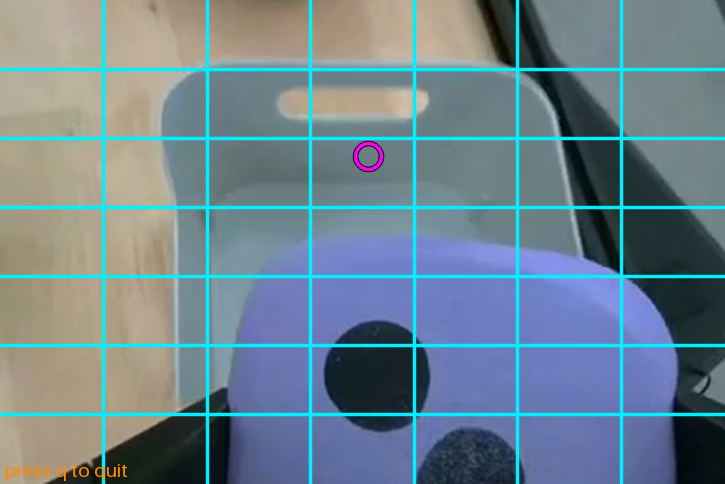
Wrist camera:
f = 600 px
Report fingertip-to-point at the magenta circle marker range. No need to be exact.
Straight-line range from the fingertips to the point at the magenta circle marker: 7 inches.
